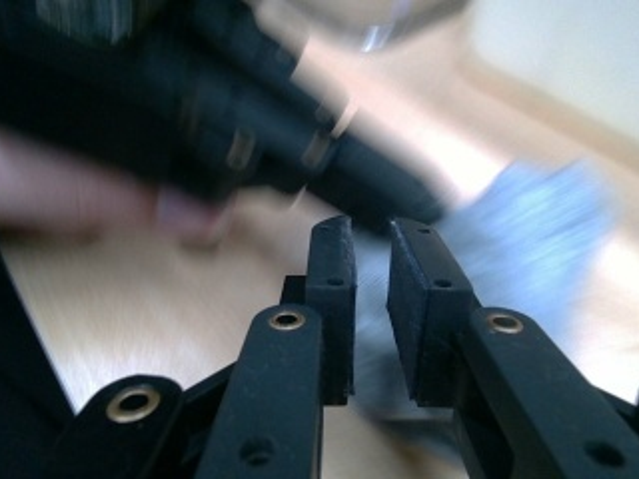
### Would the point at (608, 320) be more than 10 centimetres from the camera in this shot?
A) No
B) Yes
B

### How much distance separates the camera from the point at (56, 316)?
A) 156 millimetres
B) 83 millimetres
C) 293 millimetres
A

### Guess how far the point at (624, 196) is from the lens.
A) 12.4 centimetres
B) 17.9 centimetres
B

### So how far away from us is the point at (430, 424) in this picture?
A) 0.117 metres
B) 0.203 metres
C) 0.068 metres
A

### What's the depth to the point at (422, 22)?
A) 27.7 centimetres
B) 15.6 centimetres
A

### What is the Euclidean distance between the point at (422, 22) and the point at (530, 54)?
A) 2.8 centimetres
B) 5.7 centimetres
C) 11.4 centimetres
C

